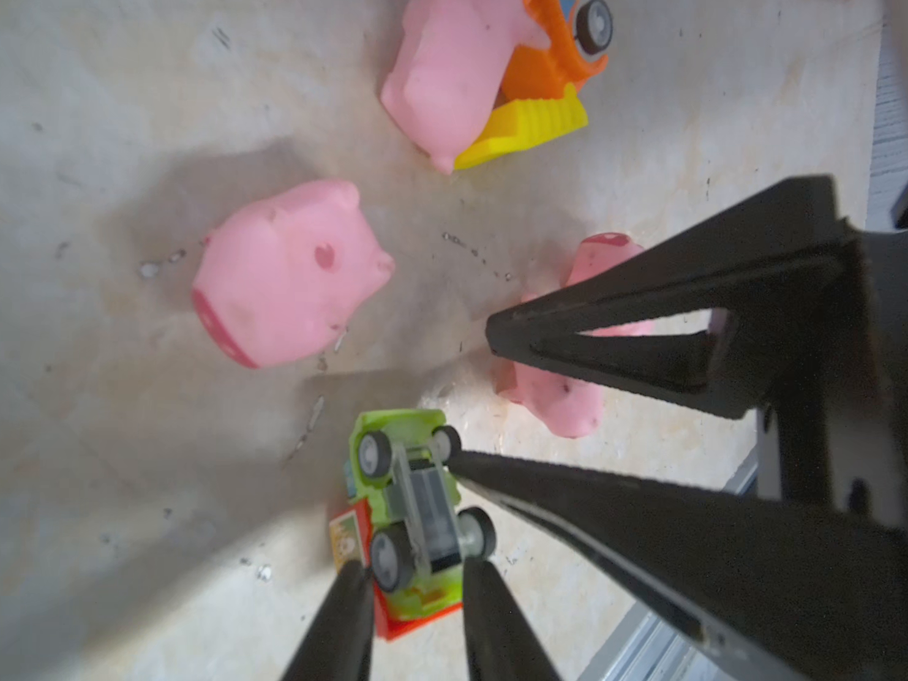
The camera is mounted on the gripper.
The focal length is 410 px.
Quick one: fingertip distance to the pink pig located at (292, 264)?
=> 6.8 centimeters
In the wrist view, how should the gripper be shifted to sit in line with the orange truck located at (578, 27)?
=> 4.9 centimeters to the right / 10.7 centimeters up
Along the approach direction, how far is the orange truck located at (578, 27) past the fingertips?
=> 7.5 centimeters
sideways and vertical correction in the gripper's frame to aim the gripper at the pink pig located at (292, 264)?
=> 2.1 centimeters to the left / 6.2 centimeters up
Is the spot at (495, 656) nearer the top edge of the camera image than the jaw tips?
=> no
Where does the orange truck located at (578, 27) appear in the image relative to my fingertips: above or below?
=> above
